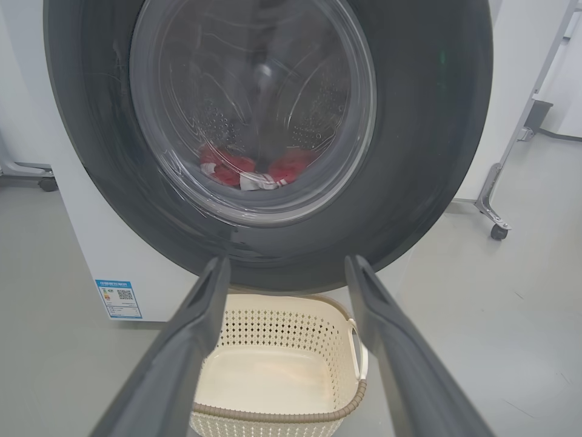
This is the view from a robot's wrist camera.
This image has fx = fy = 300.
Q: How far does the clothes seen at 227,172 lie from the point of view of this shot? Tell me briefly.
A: Around 494 mm.
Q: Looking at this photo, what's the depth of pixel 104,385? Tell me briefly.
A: Pixel 104,385 sits about 487 mm away.
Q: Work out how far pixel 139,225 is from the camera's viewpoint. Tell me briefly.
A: About 424 mm.
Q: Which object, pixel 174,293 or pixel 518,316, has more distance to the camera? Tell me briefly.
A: Pixel 518,316 lies farther out.
